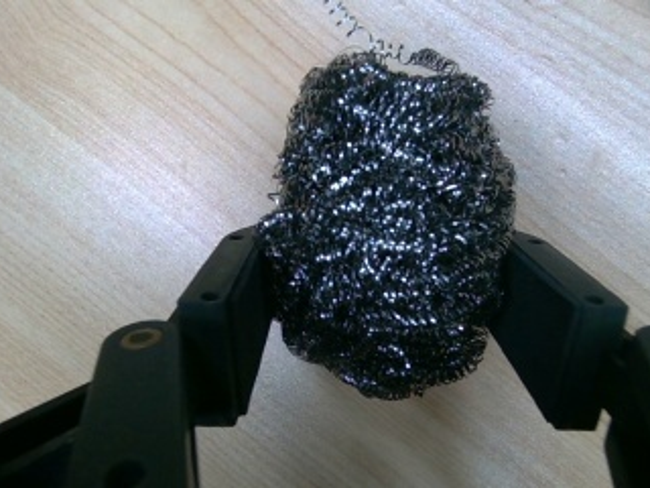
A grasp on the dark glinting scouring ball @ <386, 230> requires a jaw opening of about 0.042 m.
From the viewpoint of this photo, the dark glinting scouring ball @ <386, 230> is 0.075 m away.
